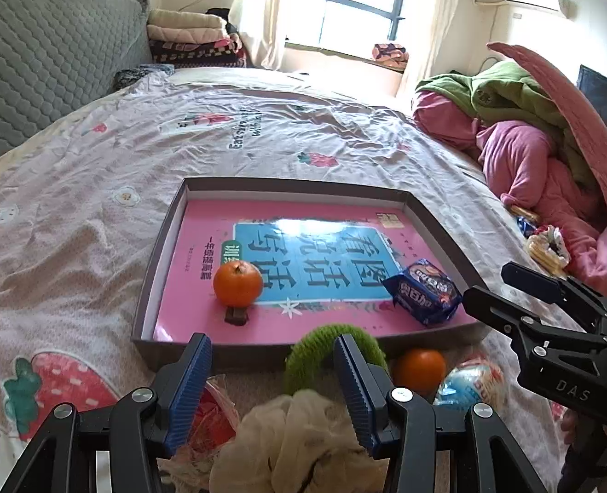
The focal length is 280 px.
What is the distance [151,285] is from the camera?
7.47 inches

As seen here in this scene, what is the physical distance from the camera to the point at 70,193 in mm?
278

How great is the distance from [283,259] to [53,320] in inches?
8.64

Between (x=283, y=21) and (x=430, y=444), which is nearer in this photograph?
(x=430, y=444)

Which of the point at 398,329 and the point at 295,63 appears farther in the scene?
the point at 295,63

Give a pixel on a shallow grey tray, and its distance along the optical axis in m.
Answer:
(163,255), 0.225 m

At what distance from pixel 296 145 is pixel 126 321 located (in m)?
0.428

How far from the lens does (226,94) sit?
73.4cm

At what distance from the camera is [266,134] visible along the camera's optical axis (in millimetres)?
524

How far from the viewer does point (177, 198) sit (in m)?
0.285

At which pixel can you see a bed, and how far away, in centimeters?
(105, 190), 29.5 centimeters

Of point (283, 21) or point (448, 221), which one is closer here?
point (448, 221)

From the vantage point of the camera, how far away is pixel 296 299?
0.759 feet

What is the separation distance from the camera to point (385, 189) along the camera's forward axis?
0.374m

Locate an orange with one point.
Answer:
(237,283)

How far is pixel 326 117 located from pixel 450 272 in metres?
0.530

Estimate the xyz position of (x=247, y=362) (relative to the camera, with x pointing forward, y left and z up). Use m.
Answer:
(0.165, 0.034, -0.073)

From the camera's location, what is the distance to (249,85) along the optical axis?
3.069 ft

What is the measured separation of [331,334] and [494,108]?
953mm

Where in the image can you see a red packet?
(211,420)

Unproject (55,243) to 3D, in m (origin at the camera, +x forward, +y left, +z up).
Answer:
(0.213, 0.257, 0.009)
